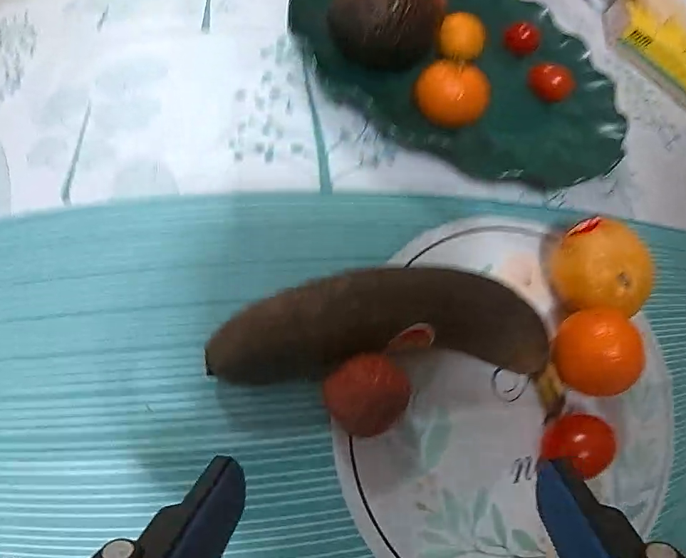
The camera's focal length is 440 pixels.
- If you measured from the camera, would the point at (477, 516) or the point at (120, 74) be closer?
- The point at (477, 516)
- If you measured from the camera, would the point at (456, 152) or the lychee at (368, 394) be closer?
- The lychee at (368, 394)
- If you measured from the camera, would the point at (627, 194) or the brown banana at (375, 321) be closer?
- The brown banana at (375, 321)
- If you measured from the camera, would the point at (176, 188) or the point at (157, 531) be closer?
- The point at (157, 531)
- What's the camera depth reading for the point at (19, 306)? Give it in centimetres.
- 15.4 cm
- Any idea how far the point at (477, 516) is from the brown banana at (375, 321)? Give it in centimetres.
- 9.4 cm
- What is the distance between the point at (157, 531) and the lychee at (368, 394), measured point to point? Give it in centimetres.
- 8.4 cm
